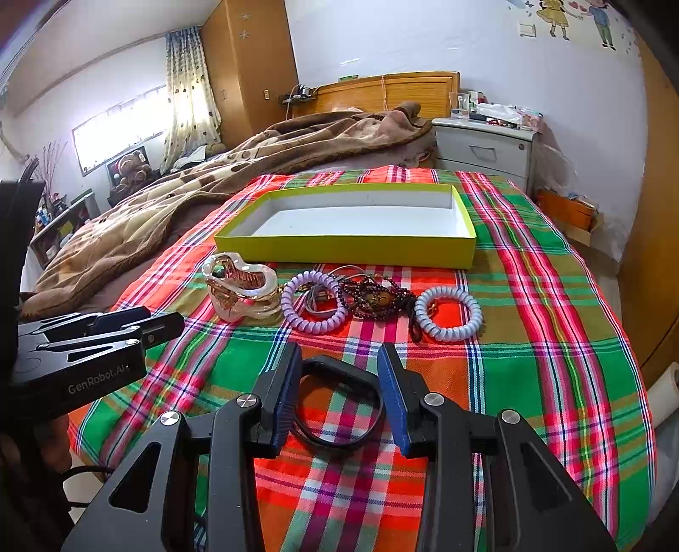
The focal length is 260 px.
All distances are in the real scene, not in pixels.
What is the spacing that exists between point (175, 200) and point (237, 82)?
5.052 ft

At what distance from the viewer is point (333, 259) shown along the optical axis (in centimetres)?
25.7

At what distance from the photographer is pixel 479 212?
31.1 cm

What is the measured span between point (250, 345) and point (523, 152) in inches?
38.48

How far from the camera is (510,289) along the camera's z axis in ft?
0.644

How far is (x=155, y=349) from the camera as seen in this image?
193 mm

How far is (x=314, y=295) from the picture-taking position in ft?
0.693

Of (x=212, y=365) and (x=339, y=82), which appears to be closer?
(x=212, y=365)

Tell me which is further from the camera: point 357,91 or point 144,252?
point 357,91

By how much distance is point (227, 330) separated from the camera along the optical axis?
20.6 centimetres

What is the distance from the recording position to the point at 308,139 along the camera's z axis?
109.1 centimetres

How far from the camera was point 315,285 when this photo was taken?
21.4 cm

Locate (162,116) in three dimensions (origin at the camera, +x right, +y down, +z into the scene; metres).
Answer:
(-1.722, -1.649, 1.725)

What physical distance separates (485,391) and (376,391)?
0.068 meters

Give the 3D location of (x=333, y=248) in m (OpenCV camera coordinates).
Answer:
(-0.004, -0.035, 0.248)

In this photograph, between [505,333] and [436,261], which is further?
[436,261]

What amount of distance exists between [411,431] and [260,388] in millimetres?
53

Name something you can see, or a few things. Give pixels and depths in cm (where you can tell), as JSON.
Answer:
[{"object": "empty yellow-green box", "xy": [346, 254], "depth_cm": 24.8}, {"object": "dark beaded bracelet", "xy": [376, 299]}, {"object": "black band", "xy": [340, 404]}]
